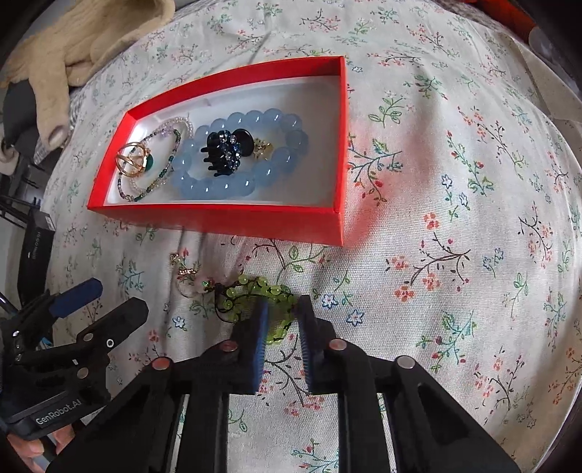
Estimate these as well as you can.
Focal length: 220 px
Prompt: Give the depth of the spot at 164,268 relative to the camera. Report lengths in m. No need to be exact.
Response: 0.16 m

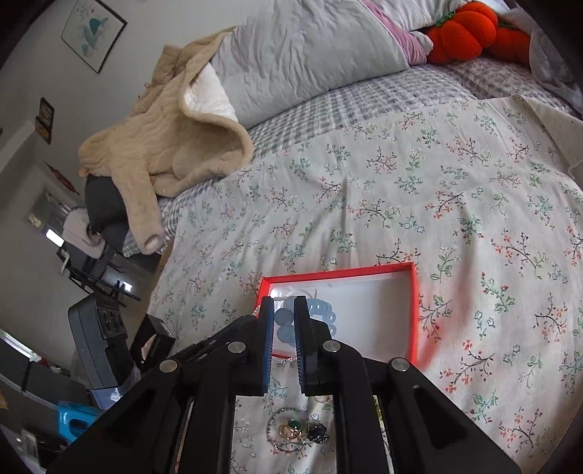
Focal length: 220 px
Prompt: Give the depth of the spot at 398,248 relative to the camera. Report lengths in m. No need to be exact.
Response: 0.25 m

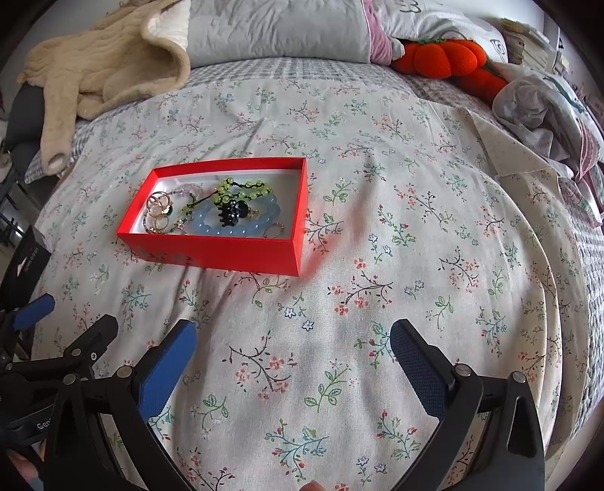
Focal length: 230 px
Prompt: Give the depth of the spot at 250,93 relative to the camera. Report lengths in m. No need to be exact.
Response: 0.37 m

